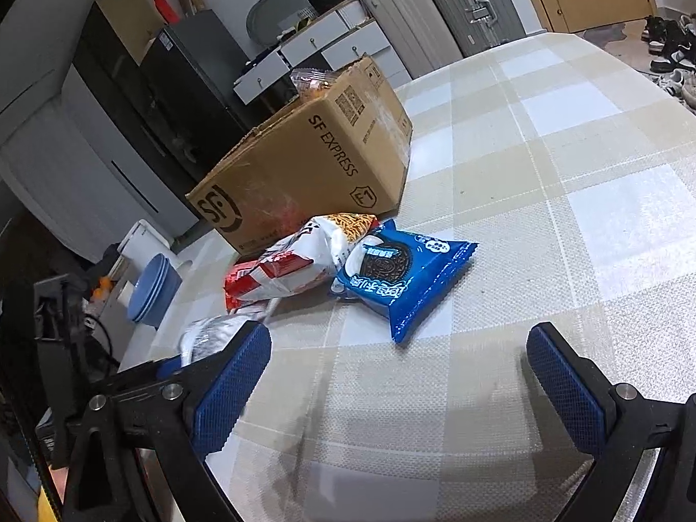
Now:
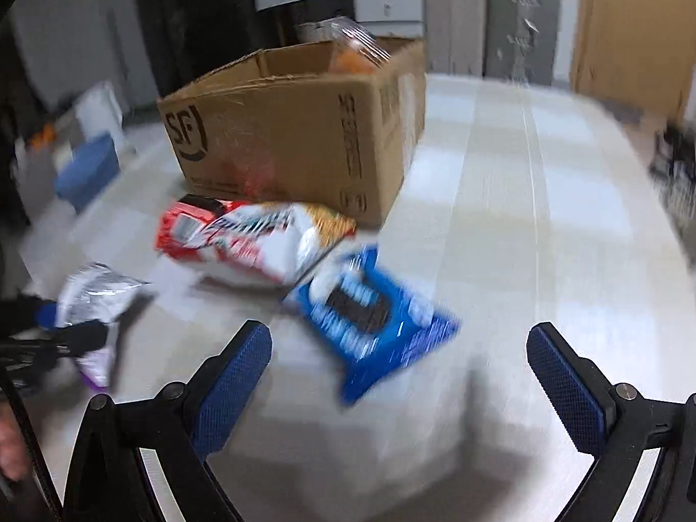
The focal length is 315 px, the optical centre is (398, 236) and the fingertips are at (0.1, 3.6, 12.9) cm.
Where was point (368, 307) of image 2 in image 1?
[392, 259]
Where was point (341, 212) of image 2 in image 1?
[360, 212]
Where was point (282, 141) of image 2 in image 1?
[289, 177]
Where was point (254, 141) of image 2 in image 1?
[271, 188]
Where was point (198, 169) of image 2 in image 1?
[242, 236]
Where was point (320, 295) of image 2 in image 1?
[354, 269]
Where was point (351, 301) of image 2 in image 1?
[378, 261]
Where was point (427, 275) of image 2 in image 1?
[444, 224]
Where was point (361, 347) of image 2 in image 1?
[394, 290]
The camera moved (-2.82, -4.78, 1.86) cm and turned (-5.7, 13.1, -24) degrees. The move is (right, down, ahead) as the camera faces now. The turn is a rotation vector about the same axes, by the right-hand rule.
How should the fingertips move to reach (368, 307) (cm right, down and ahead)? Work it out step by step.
Same point in image 1: (392, 259)
Lens distortion: small
Without the rotation = (392, 259) rotated by (5.7, -13.1, 24) degrees = (318, 209)
Disparity in y = 209 - 307 = -98 px
Pixels from centre = 209 - 236 = -27 px
Depth = (focal length * move down - pixels from centre * move ahead) / disparity = (315 * (-4.78) - (-27) * 1.86) / (-98) = (-1505.7 - (-50.22)) / (-98) = -1455.48 / (-98) = 14.9 cm
Right of the camera = (x - centre x) * depth / focal length = (368 - 398) * 14.9 / 315 = -1.4 cm
Down from the camera = (y - centre y) * depth / focal length = (307 - 236) * 14.9 / 315 = 3.4 cm
From the fingertips = (right, down, depth) - fingertips = (-1.4, 3.4, 14.9) - (0.1, 3.6, 12.9) = (-1.5, -0.2, 2.0) cm
Would closing now pinch that exact spot? no
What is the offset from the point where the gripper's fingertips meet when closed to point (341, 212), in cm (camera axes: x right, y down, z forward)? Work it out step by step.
Same point in image 1: (360, 212)
Lens distortion: small
Without the rotation = (360, 212) rotated by (5.7, -13.1, 24) degrees = (306, 149)
Disparity in y = 149 - 212 = -63 px
Pixels from centre = 149 - 236 = -87 px
Depth = (focal length * move down - pixels from centre * move ahead) / disparity = (315 * (-4.78) - (-87) * 1.86) / (-63) = (-1505.7 - (-161.82)) / (-63) = -1343.88 / (-63) = 21.3 cm
Right of the camera = (x - centre x) * depth / focal length = (341 - 398) * 21.3 / 315 = -3.9 cm
Down from the camera = (y - centre y) * depth / focal length = (212 - 236) * 21.3 / 315 = -1.6 cm
From the fingertips = (right, down, depth) - fingertips = (-3.9, -1.6, 21.3) - (0.1, 3.6, 12.9) = (-4.0, -5.2, 8.4) cm
Would closing now pinch that exact spot? no
